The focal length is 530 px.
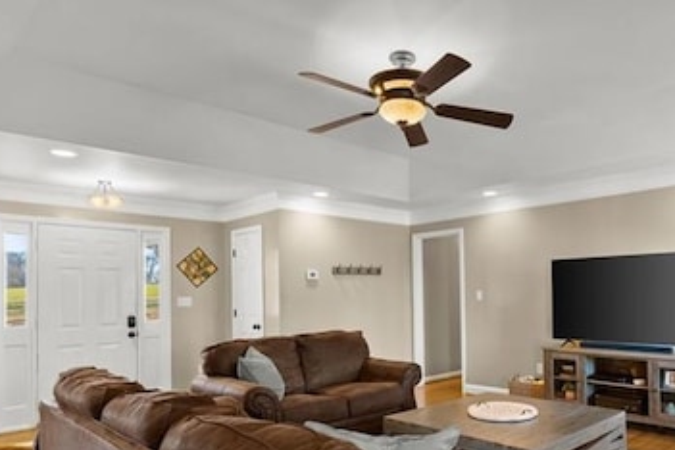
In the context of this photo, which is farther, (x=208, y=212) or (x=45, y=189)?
(x=208, y=212)

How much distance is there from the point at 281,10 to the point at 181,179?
123 inches

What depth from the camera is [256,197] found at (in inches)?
251

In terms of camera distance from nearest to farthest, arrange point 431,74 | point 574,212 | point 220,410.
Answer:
point 220,410 → point 431,74 → point 574,212

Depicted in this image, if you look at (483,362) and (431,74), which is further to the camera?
(483,362)

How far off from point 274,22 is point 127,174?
9.95 feet

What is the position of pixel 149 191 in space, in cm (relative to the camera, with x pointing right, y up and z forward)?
(-192, 31, 619)

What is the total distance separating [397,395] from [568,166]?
265 cm

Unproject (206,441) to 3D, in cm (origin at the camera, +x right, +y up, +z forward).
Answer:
(-35, -60, 149)

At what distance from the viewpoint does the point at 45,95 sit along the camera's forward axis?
3.88 m

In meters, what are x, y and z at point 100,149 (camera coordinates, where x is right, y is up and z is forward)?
(-1.69, 0.52, 4.42)

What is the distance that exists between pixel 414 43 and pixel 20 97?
2548mm

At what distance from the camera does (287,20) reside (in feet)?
9.24

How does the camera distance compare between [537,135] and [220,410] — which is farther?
[537,135]

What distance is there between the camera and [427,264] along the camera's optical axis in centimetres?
776

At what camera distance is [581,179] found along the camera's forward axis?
5.31 metres

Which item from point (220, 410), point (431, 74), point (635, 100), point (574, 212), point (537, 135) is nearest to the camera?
point (220, 410)

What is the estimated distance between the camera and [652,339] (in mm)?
4303

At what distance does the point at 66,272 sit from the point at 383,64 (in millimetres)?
4388

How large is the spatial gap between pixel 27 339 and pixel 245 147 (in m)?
2.98

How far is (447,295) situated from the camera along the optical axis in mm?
7931

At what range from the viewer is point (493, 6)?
256cm

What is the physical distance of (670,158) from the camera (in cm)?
436
